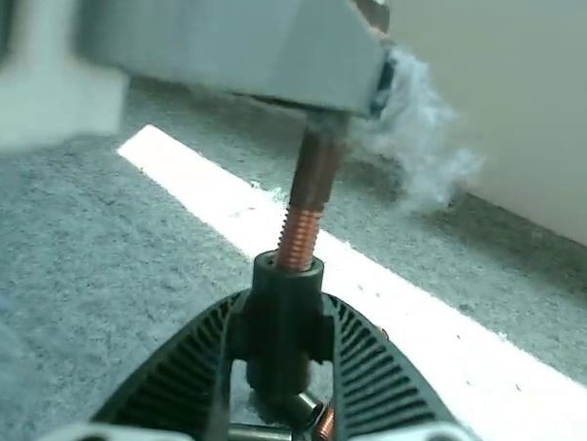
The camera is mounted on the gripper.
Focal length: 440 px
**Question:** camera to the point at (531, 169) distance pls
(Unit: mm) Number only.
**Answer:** 408

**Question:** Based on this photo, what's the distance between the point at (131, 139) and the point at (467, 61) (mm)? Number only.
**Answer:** 334

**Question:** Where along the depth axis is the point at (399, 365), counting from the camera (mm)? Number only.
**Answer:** 92

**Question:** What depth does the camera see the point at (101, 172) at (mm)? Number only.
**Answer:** 379

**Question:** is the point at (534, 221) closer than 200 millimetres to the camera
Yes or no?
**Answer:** No.

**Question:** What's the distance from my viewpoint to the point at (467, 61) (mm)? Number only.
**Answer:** 413

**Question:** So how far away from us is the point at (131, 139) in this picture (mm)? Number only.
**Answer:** 437

